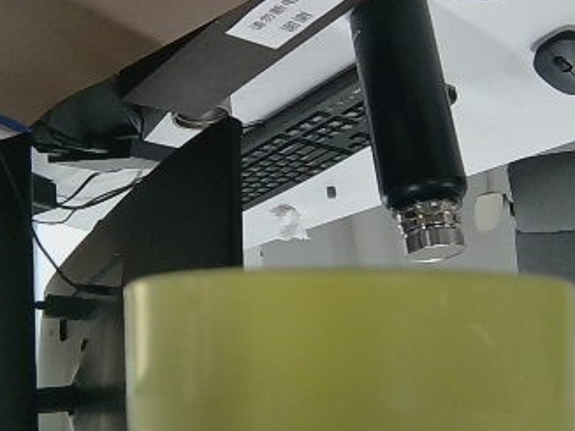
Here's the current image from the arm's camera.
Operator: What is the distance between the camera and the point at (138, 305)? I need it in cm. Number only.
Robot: 12.2
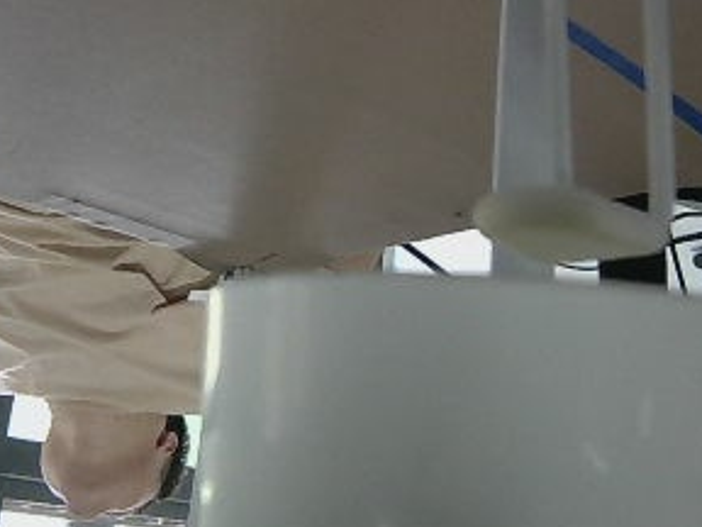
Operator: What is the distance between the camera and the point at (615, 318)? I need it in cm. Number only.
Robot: 10.2
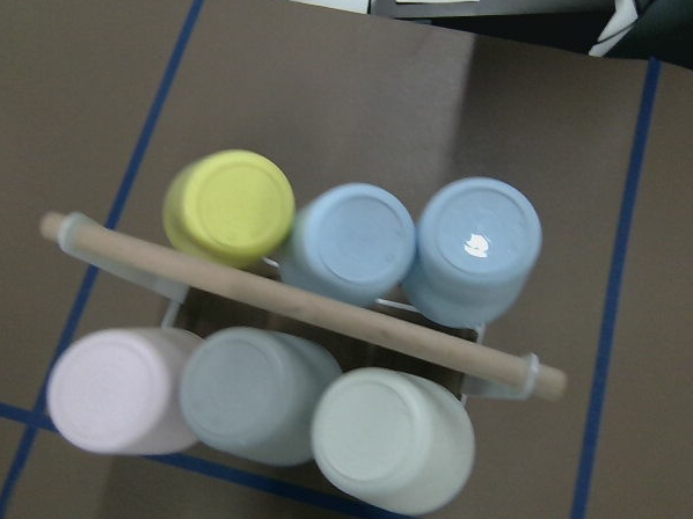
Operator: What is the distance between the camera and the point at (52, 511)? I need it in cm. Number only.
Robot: 38.4
